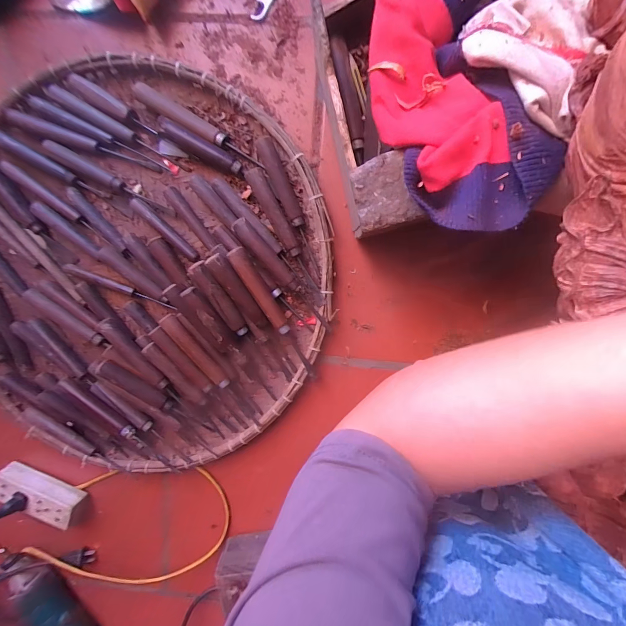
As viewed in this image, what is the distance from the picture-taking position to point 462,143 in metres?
0.244

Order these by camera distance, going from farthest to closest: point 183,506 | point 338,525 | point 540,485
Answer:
1. point 183,506
2. point 540,485
3. point 338,525

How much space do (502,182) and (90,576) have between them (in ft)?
2.345

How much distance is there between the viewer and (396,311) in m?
0.432

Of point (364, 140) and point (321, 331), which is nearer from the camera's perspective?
point (364, 140)

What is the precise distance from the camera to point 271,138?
1.280 feet

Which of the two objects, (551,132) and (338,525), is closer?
(338,525)

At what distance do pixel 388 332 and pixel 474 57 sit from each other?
291 millimetres

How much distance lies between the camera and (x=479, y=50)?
9.17 inches

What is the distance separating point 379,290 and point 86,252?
382 mm

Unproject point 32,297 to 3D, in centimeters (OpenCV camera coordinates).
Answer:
(-36.4, -2.0, 42.9)

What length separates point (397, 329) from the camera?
0.435 metres

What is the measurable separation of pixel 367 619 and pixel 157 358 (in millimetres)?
371

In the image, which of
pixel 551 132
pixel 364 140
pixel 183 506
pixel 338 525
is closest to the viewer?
pixel 338 525

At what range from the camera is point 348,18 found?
0.331 metres

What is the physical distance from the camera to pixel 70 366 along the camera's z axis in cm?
42.9

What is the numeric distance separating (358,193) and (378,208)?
0.022 metres

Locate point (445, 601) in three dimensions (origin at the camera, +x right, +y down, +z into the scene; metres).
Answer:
(0.059, 0.129, 0.148)

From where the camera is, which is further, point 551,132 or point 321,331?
point 321,331

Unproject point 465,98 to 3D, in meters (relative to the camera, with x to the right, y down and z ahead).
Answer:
(0.116, -0.163, 0.250)

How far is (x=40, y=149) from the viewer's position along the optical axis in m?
0.404

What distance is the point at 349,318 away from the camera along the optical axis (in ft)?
1.435
